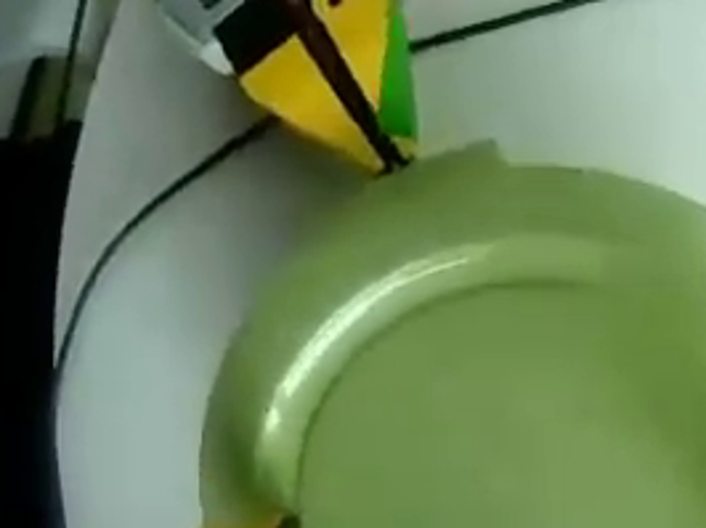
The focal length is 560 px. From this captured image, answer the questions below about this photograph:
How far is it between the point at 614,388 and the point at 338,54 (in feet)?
0.368

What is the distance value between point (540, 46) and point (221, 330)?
6.52 inches

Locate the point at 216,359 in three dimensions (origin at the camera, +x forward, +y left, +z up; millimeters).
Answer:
(221, 57, -37)

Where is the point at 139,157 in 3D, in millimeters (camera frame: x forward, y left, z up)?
(248, 103, 47)

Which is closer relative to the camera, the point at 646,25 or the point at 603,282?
the point at 603,282

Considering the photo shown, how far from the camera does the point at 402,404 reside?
0.122 meters

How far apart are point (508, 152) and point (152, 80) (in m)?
0.175

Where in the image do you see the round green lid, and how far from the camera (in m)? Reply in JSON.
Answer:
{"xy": [521, 462], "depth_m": 0.112}

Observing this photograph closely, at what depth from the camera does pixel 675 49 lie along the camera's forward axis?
0.581 ft

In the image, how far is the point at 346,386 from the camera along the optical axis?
0.125 meters

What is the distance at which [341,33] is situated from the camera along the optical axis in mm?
146

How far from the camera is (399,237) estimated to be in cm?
12.2

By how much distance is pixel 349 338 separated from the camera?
4.92 inches

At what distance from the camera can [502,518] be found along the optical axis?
11.1cm

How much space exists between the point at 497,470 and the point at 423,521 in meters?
0.021

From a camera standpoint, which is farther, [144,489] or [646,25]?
[144,489]

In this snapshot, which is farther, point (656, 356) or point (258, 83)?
point (258, 83)

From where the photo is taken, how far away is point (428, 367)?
0.122m
